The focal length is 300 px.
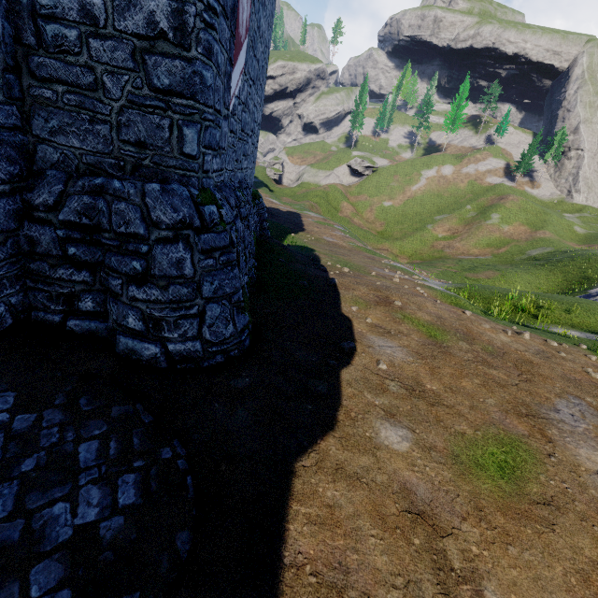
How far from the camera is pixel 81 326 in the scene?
5.23 meters

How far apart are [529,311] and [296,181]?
67147 mm

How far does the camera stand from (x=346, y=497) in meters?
3.52

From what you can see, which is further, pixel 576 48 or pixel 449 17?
pixel 449 17

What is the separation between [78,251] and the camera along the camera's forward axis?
4.92 m

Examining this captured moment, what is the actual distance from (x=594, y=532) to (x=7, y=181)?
9.62 m

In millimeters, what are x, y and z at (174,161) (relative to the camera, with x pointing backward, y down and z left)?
(-5031, -2319, 2099)

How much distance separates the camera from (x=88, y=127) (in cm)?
479

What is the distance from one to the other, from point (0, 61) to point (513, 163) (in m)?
89.6

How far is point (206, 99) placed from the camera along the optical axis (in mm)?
4938

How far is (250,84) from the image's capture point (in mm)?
8836

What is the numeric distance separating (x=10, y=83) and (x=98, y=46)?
1.40 m

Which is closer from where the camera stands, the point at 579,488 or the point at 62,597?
the point at 62,597

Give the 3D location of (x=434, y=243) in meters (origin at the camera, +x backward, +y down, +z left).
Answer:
(-53.44, -9.94, -24.30)

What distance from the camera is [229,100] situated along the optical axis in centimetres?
643

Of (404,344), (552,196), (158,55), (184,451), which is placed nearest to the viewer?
(184,451)

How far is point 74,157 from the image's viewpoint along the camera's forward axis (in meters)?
4.96

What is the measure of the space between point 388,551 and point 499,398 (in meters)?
4.44

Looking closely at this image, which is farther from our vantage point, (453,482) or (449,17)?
(449,17)

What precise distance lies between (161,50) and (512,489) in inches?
319

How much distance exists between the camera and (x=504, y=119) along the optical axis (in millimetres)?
71125

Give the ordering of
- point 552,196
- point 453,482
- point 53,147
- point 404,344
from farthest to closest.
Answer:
point 552,196 > point 404,344 > point 53,147 > point 453,482

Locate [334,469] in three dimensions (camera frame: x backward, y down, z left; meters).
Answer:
(-3.83, 2.18, -0.45)
